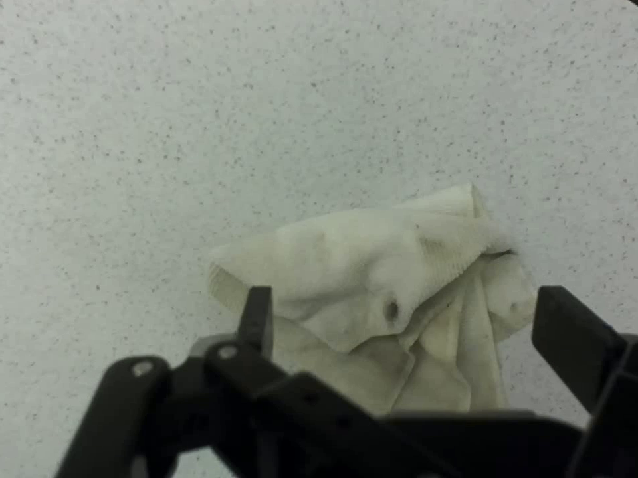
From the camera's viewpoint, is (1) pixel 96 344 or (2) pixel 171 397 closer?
(2) pixel 171 397

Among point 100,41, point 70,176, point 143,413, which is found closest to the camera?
point 143,413

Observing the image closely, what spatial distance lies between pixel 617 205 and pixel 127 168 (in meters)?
0.27

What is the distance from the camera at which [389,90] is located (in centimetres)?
25.5

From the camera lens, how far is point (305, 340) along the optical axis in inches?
11.43

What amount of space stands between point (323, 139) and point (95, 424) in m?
0.20

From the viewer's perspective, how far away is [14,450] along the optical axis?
0.32m

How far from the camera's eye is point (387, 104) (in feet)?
0.84

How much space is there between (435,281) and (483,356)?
0.07 m

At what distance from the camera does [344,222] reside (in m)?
0.27

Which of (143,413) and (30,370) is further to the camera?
(30,370)

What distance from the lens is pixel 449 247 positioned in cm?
25.9

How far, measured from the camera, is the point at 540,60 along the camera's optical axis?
25.3 centimetres

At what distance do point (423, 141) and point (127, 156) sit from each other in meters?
0.16

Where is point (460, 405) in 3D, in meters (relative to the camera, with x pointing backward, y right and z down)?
(-0.297, 0.085, 0.101)

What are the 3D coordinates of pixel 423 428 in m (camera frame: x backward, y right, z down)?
(-0.092, 0.020, 0.036)

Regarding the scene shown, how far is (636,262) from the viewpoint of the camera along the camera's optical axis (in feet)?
0.95

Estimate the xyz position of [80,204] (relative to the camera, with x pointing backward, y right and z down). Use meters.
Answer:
(-0.269, -0.133, -0.019)

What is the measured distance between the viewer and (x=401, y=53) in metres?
0.25

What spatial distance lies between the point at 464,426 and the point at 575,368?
61 mm

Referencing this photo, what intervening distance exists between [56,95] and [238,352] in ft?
0.68

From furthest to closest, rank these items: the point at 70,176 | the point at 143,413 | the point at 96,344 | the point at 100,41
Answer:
the point at 96,344 > the point at 70,176 > the point at 100,41 > the point at 143,413

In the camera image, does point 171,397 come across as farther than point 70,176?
No
